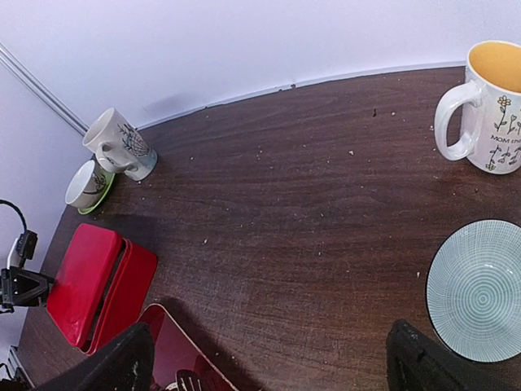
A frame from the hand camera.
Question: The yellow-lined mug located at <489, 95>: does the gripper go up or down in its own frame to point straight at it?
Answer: Shift up.

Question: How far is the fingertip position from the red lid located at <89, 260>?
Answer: 0.369 metres away.

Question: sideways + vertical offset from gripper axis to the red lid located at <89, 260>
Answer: It's 0.263 metres to the left and 0.143 metres down in the gripper's frame.

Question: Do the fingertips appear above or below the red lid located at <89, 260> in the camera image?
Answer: The fingertips appear below the red lid located at <89, 260> in the camera image.

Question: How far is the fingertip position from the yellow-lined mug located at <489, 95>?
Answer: 0.243 metres away.

